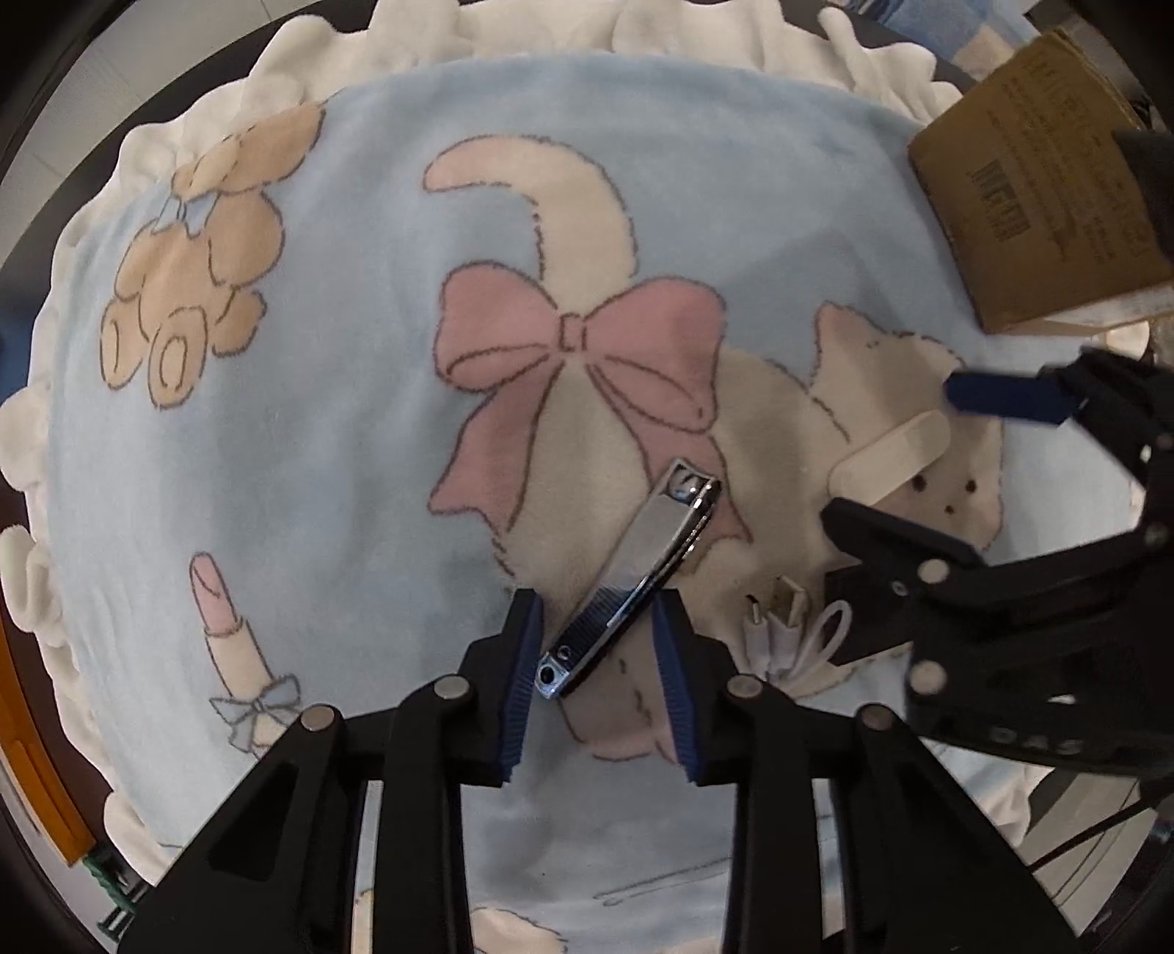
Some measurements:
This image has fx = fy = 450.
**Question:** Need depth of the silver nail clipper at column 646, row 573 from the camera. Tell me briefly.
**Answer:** 5 inches or so.

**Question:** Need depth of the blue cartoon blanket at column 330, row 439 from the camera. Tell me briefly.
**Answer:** 4 inches or so.

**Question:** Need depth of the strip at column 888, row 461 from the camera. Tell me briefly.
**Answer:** 5 inches or so.

